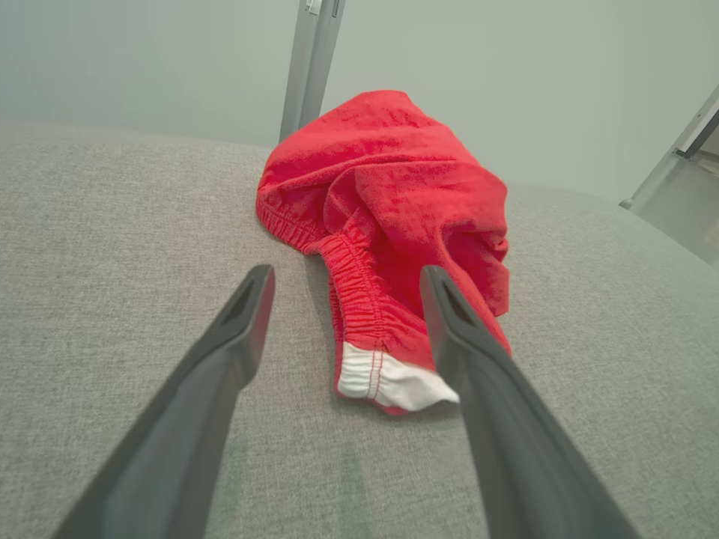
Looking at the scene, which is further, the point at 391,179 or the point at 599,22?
the point at 599,22

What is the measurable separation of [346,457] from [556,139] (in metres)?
0.855

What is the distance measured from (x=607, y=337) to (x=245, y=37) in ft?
1.886

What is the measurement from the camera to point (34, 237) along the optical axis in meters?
0.181

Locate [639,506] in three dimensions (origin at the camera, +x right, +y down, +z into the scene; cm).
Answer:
(13.2, 11.2, 17.6)

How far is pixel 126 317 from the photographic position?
16.5cm

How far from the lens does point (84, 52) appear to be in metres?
0.459

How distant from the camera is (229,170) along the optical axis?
0.291m

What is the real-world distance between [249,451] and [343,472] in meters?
0.038

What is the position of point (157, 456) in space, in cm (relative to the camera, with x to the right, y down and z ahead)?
(-3.3, 3.0, 5.8)

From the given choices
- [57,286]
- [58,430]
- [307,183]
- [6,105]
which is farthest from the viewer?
[6,105]

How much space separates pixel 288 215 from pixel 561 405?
19.1 cm

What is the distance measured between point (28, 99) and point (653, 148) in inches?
49.87

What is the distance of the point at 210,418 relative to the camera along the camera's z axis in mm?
68

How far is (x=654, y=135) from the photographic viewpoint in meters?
0.872

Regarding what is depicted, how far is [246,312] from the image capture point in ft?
0.290

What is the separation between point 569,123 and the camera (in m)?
0.779

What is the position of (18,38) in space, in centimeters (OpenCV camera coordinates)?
(-44.3, -30.1, 42.0)

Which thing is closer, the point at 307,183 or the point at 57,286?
the point at 57,286

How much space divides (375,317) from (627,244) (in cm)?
39.1

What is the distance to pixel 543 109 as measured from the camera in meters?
0.738

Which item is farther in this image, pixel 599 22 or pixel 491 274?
pixel 599 22

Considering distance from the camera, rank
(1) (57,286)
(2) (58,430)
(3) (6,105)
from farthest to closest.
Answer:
(3) (6,105) > (1) (57,286) > (2) (58,430)
